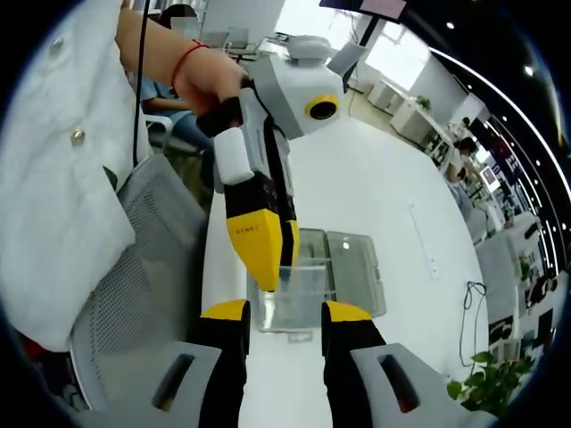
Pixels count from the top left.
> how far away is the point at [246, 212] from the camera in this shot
4.2 inches.
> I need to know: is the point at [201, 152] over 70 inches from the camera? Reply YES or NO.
NO.
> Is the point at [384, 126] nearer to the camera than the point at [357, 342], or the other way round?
The point at [357, 342].
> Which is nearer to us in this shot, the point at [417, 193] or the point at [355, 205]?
The point at [355, 205].
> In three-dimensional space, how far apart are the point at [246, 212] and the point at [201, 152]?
38.6 inches.
